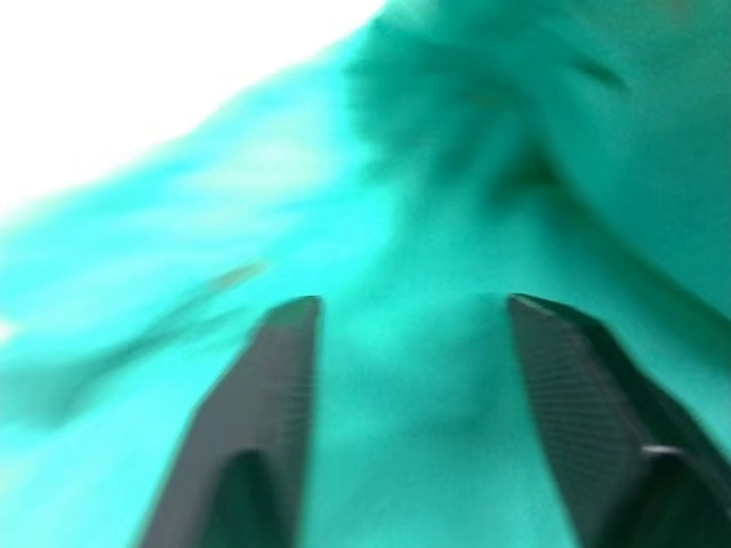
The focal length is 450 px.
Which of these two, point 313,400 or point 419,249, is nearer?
point 313,400

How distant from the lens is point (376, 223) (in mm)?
115

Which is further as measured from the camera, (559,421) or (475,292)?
(475,292)

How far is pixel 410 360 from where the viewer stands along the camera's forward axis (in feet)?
0.32

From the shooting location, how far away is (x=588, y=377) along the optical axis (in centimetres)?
6.7

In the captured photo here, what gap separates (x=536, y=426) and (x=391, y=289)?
4.3 centimetres

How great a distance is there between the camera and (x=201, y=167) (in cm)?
12.6

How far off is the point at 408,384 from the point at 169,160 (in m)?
0.09

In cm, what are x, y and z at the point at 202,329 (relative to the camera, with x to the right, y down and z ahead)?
(-3.9, 1.4, 10.9)

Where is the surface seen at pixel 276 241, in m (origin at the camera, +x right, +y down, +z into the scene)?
(-0.023, -0.008, 0.118)

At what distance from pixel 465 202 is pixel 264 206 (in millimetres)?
54

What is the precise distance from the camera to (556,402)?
76 mm

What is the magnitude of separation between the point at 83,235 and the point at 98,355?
0.107 ft

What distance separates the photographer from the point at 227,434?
0.06 meters

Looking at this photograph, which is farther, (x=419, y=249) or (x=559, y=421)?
(x=419, y=249)

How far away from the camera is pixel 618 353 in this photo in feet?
0.23

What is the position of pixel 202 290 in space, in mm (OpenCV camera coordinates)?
(-41, 4, 113)

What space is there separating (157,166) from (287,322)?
3.03 inches

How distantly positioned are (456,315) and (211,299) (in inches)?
2.36

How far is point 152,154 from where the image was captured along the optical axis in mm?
128

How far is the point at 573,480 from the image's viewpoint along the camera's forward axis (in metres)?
0.07
